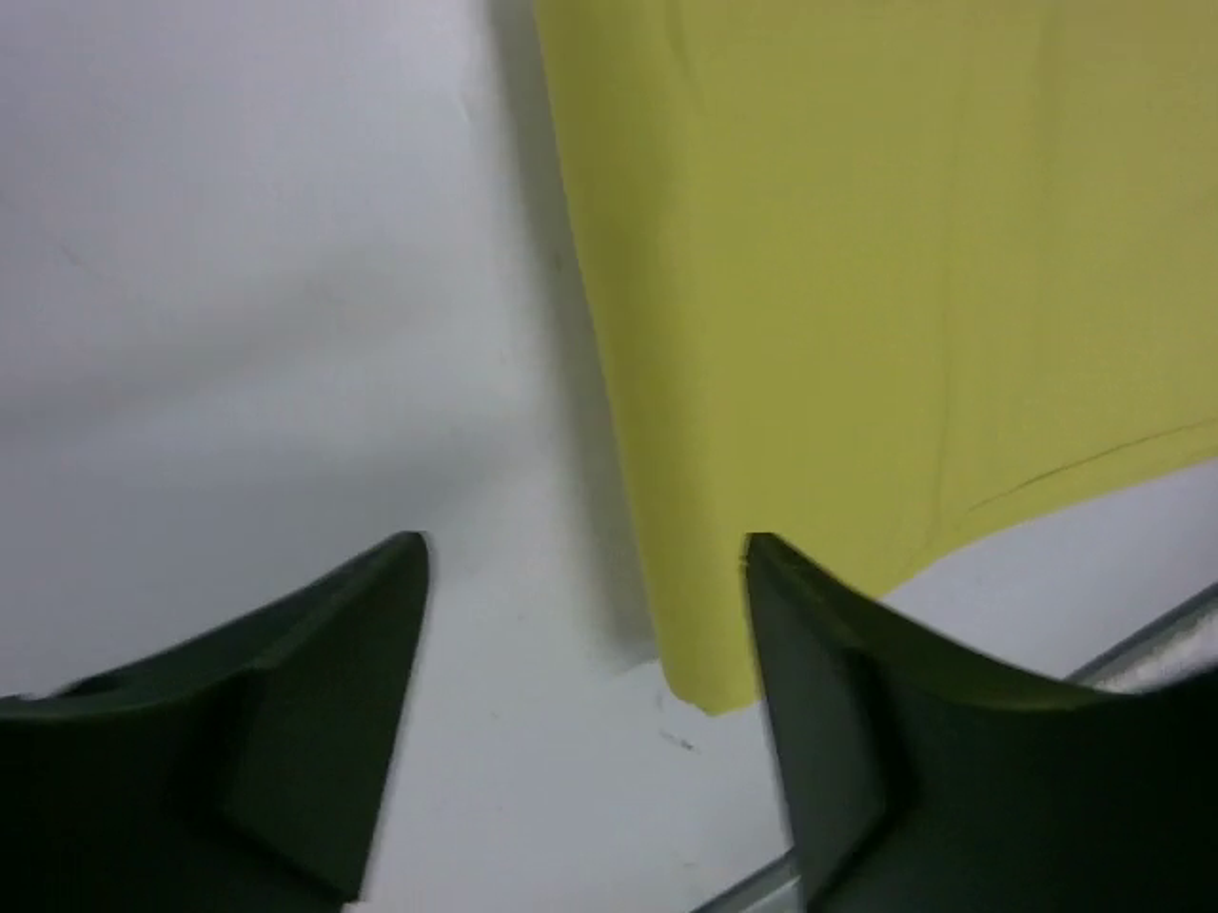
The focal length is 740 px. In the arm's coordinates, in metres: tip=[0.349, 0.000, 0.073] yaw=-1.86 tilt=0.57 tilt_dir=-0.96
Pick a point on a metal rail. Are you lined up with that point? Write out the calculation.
Metal rail: at (1142, 645)
Where the gripper would land: (499, 416)
Gap right in the picture ≈ 0.355 m
Gap up in the picture ≈ -0.198 m
Picture right, in the arm's axes = (cos(yaw), sin(yaw)) = (cos(-1.86), sin(-1.86)) = (-0.285, -0.958)
Picture up, in the arm's axes = (-sin(yaw), cos(yaw)) = (0.958, -0.285)
Move = gap right × picture right + gap up × picture up = 0.355 × (-0.285, -0.958) + (-0.198) × (0.958, -0.285) = (-0.291, -0.284) m
Goal = tip + move = (0.349, 0.000) + (-0.291, -0.284) = (0.058, -0.284) m
Length of the move = √((-0.291)² + (-0.284)²) = 0.407 m
Lined up (within 0.02 m)? 0.407 ≥ 0.02, so no
